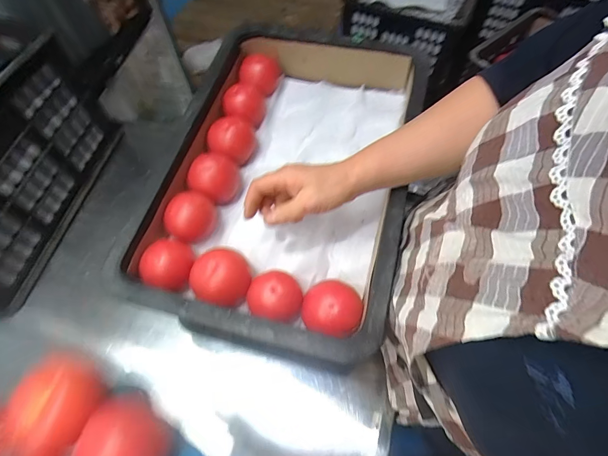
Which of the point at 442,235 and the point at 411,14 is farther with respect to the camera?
the point at 411,14

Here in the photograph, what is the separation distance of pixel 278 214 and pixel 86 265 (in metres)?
0.556

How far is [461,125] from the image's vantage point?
385mm

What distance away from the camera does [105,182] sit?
847 mm

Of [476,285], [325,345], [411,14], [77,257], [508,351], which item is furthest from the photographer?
[411,14]

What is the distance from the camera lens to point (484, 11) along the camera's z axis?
1.540 meters

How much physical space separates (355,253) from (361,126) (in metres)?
0.233

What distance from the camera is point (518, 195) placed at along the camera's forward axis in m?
0.242

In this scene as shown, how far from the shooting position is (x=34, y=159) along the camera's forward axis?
26.37 inches

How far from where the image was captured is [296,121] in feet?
1.929

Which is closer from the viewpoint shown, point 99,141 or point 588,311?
point 588,311

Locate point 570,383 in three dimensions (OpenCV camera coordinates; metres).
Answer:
(0.130, 0.076, 0.171)

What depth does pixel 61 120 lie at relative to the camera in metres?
0.708

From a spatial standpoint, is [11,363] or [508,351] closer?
[508,351]

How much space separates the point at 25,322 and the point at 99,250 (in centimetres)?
19.0

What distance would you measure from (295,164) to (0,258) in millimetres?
591

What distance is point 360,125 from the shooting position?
1.952ft

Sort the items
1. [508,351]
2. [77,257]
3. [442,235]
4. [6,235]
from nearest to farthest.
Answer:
1. [508,351]
2. [442,235]
3. [6,235]
4. [77,257]

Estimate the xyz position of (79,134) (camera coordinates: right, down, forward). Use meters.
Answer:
(-0.493, -0.204, 0.768)

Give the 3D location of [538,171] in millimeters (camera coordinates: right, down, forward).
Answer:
(153, -37, 228)

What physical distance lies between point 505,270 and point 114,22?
1.782 m

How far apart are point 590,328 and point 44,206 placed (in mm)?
861

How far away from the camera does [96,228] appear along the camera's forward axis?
31.57 inches
